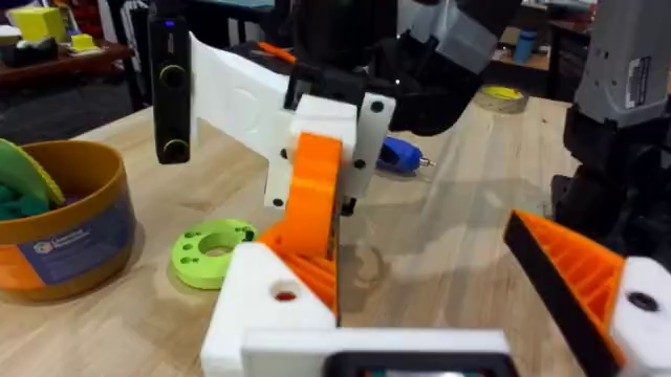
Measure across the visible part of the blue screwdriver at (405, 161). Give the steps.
Real size ≈ 4.2 cm
Edges: (403, 173), (410, 143)
Apparent size = √((410 − 403)² + (173 − 143)²) = 31 px
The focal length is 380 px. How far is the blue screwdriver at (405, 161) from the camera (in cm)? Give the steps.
Distance = focal length × real size ÷ apparent size = 380 × 4.2 ÷ 31 = 51.5 cm
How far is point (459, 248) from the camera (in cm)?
42.5
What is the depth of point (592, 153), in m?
0.38
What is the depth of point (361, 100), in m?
0.22
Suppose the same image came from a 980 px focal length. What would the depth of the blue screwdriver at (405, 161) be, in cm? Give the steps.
Distance = focal length × real size ÷ apparent size = 980 × 4.2 ÷ 31 = 132.8 cm
